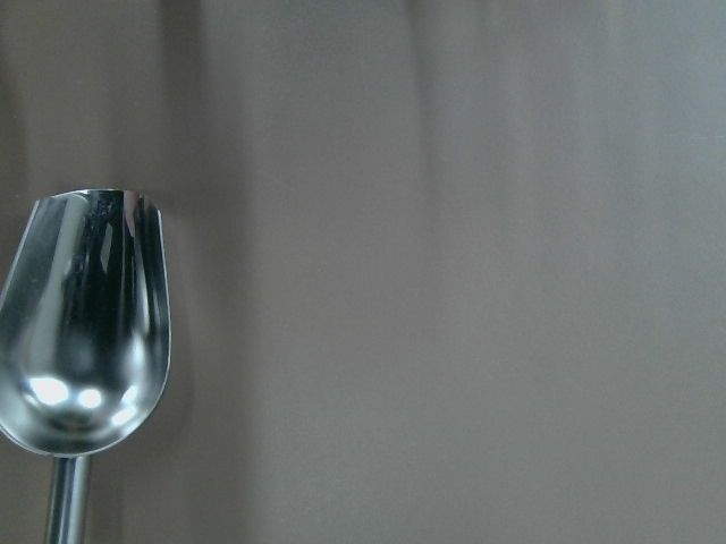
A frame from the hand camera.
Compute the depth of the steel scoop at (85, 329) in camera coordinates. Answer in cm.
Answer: 28.1 cm
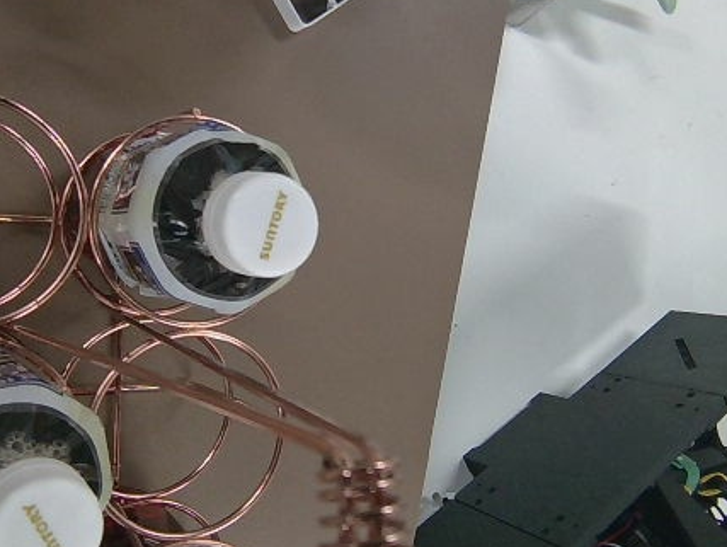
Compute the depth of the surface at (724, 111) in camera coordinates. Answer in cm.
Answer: 84.3 cm
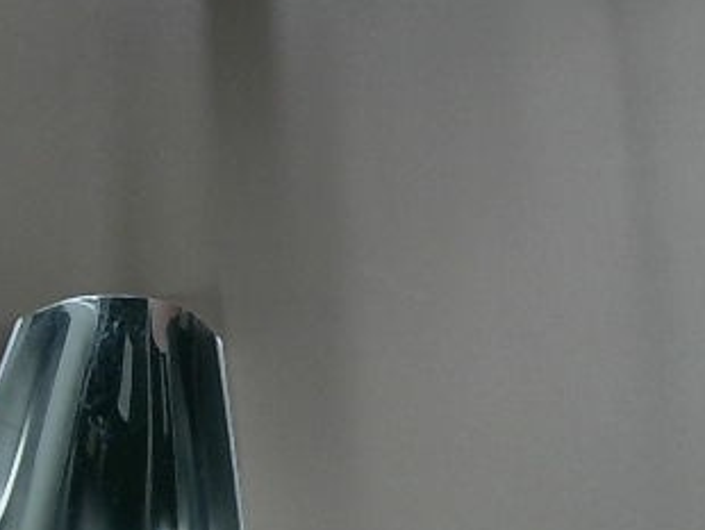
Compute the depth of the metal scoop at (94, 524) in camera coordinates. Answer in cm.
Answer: 33.2 cm
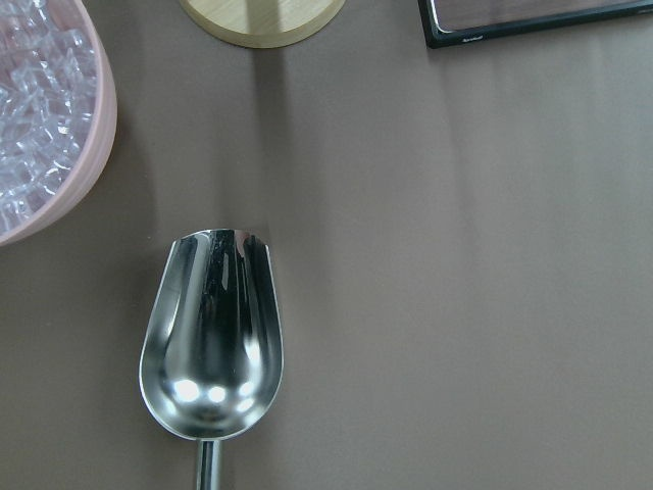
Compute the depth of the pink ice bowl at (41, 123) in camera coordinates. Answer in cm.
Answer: 31.3 cm
